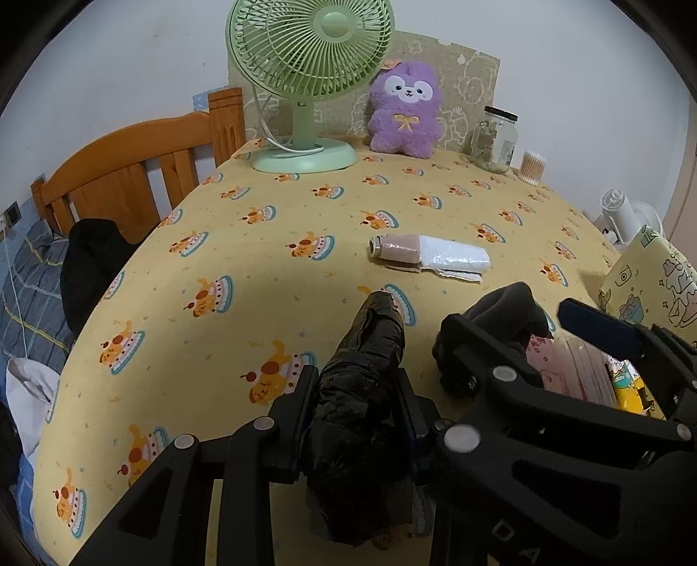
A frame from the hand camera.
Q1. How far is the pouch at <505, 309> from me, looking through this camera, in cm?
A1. 10.6 cm

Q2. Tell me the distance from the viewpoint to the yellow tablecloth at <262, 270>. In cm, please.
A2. 18.4 cm

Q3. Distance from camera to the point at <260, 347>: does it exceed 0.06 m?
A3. Yep

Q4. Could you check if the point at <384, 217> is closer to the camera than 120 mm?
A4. Nope

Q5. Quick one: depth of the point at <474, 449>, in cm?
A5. 4.5 cm

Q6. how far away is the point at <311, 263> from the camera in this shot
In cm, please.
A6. 19.3 cm

